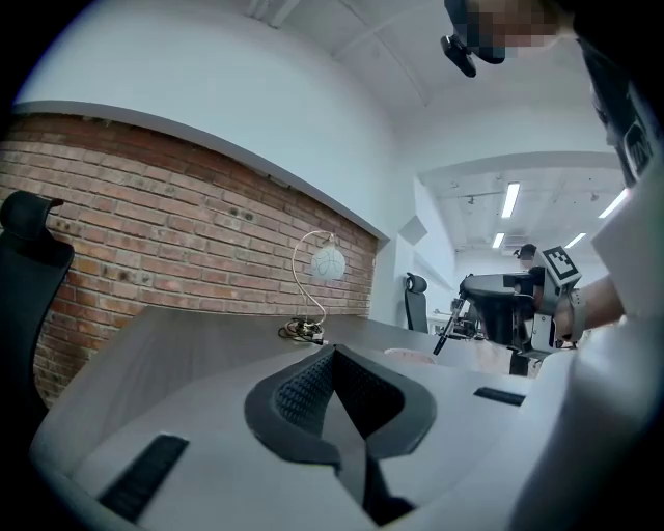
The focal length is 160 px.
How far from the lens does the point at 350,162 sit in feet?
3.065

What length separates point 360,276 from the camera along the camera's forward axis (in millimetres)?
1224

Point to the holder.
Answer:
(415, 356)

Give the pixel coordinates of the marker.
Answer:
(447, 330)

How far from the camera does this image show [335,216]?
1.035 m

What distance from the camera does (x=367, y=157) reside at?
3.547ft

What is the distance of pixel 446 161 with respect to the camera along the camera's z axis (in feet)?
3.658

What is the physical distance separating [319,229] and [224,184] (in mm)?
563

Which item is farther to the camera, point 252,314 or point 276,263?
point 276,263

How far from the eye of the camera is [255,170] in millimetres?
660

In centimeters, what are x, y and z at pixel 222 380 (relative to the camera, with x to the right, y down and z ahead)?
(-19.5, 20.6, 20.9)

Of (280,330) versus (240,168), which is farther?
(240,168)

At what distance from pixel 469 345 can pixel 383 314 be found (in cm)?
69.4

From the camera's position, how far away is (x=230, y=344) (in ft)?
1.144

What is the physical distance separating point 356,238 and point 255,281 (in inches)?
31.38

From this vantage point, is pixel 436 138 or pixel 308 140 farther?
pixel 436 138

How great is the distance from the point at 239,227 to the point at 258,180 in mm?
260

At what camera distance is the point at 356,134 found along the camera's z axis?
0.991m

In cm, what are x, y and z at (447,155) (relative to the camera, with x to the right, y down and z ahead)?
(111.3, -106.2, 110.7)
